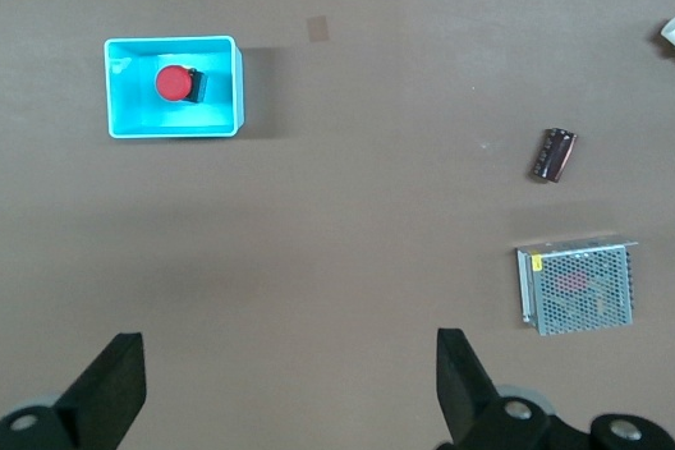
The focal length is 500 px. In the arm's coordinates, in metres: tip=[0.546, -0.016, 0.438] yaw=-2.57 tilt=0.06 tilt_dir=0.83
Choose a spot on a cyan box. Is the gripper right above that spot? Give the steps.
Cyan box: at (237, 86)
Where the gripper would land: (336, 168)
Gap right in the picture ≈ -0.108 m
Gap up in the picture ≈ 0.100 m
Picture right, in the arm's axes = (cos(yaw), sin(yaw)) = (cos(-2.57), sin(-2.57)) = (-0.841, -0.541)
Picture up, in the arm's axes = (-sin(yaw), cos(yaw)) = (0.541, -0.841)
Move = gap right * picture right + gap up * picture up = -0.108 * (-0.841, -0.541) + 0.100 * (0.541, -0.841) = (0.145, -0.026) m
New position = tip + move = (0.546, -0.016) + (0.145, -0.026) = (0.691, -0.042) m
Distance to move = sqrt(0.145^2 + (-0.026)^2) = 0.147 m
Lined up (within 0.02 m)? 0.147 >= 0.02, so no
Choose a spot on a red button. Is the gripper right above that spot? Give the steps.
Red button: at (174, 81)
Where the gripper would land: (336, 168)
Gap right in the picture ≈ -0.170 m
Gap up in the picture ≈ 0.106 m
Picture right, in the arm's axes = (cos(yaw), sin(yaw)) = (cos(-2.57), sin(-2.57)) = (-0.841, -0.541)
Picture up, in the arm's axes = (-sin(yaw), cos(yaw)) = (0.541, -0.841)
Move = gap right * picture right + gap up * picture up = -0.170 * (-0.841, -0.541) + 0.106 * (0.541, -0.841) = (0.200, 0.003) m
New position = tip + move = (0.546, -0.016) + (0.200, 0.003) = (0.746, -0.013) m
Distance to move = sqrt(0.200^2 + 0.003^2) = 0.200 m
Lined up (within 0.02 m)? 0.200 >= 0.02, so no
